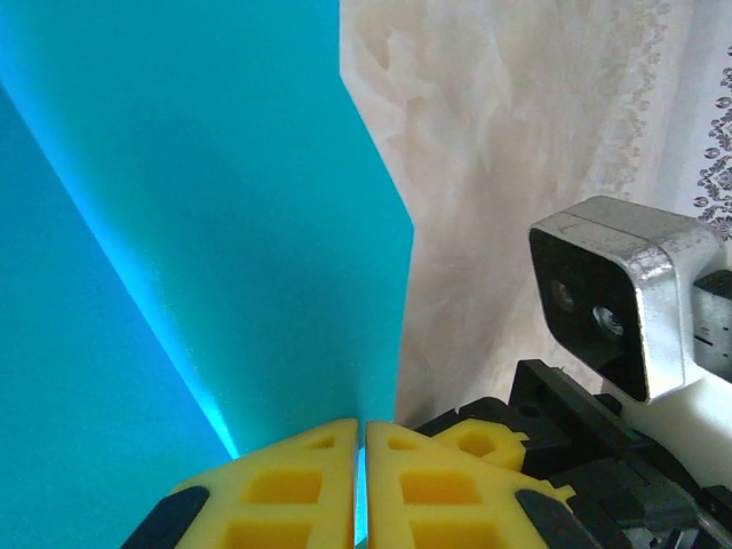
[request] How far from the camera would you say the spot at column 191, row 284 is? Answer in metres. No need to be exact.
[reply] 0.08 metres
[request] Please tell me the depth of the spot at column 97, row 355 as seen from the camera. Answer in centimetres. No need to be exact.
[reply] 7 centimetres
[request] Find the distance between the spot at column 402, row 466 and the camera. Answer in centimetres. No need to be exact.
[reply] 7 centimetres
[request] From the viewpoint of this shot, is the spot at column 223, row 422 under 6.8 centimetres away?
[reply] nope
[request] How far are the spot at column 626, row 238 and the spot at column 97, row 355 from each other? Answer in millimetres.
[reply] 110 millimetres
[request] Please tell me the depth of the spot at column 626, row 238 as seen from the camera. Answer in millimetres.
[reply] 104 millimetres
